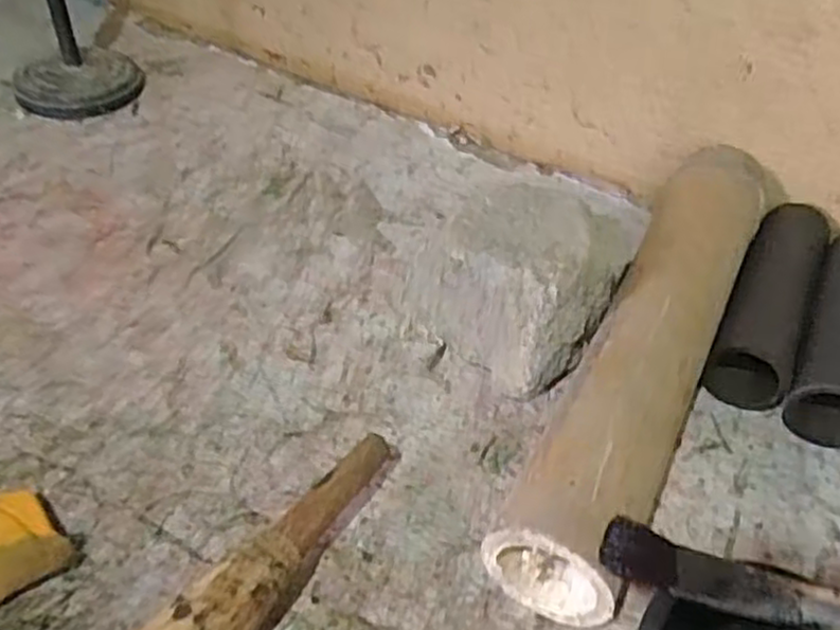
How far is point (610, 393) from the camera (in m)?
0.473
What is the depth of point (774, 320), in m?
0.540
